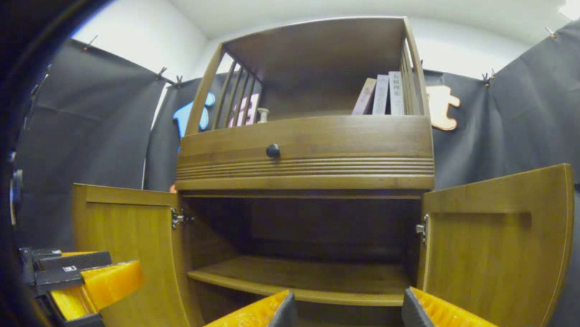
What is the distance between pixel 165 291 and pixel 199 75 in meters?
1.366

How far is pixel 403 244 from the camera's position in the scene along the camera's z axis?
1.755 feet

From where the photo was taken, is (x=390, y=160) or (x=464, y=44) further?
(x=464, y=44)

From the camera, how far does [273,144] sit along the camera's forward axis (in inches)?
16.02

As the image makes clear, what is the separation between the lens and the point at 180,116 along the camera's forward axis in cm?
113.4

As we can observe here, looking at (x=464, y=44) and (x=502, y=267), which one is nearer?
(x=502, y=267)

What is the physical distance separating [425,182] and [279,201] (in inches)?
18.51

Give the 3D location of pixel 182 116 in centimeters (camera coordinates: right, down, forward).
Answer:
(-59.0, -30.8, 113.1)

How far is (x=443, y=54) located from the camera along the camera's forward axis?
1.047 meters

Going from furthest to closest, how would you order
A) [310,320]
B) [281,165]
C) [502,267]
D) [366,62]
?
[366,62] > [310,320] > [281,165] > [502,267]

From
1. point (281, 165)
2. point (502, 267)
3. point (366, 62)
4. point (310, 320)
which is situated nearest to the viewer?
point (502, 267)

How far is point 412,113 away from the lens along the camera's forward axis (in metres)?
0.493

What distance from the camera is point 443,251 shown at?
220 mm

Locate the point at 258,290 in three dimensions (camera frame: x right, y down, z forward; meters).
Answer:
(-0.078, 0.275, 0.387)

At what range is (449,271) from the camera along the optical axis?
0.194 m

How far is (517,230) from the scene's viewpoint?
0.097 meters

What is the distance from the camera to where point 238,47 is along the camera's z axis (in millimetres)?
699

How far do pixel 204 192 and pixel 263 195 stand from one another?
0.144 m

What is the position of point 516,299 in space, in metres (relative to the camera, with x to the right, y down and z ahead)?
(0.155, 0.103, 0.071)

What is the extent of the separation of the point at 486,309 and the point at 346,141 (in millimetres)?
341

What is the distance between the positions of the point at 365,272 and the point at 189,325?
0.496 metres

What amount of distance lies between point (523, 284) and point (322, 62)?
34.16 inches

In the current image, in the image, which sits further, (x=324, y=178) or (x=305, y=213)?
(x=305, y=213)
